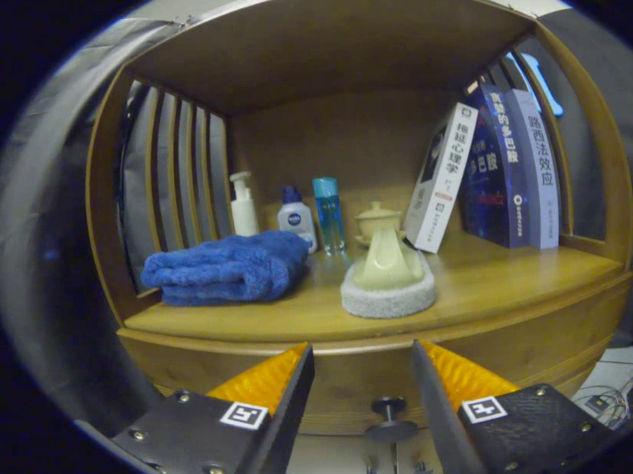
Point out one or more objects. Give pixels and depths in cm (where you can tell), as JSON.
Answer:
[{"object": "blue cap", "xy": [291, 196], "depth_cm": 44.1}, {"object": "countertop", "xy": [480, 286], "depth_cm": 17.5}, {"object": "white pump bottle", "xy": [243, 205], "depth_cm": 44.4}, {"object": "cream lidded cup", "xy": [377, 220], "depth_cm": 37.8}, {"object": "clear blue bottle", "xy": [330, 213]}, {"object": "dark round knob", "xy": [390, 407], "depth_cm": 13.6}]

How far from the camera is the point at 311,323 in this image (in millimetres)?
176

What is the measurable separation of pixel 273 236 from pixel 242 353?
0.19m

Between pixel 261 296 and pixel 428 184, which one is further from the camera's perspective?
pixel 428 184

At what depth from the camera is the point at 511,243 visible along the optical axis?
25.4 cm

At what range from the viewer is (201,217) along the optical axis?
15.77 inches

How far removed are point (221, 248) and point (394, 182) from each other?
366 millimetres

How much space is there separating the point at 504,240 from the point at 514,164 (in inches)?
4.71

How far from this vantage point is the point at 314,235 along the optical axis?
0.45 metres

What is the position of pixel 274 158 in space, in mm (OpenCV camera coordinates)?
(-94, -189, 508)

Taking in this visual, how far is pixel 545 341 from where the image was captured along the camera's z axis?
0.12 metres

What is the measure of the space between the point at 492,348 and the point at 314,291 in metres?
0.17

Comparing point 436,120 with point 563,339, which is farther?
point 436,120

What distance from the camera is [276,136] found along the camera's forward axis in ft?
1.64

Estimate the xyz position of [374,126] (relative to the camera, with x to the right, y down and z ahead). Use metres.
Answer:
(0.110, -0.264, 0.463)

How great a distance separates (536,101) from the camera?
189mm

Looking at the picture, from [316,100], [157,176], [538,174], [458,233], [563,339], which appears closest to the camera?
[563,339]

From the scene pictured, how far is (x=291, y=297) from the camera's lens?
0.24m
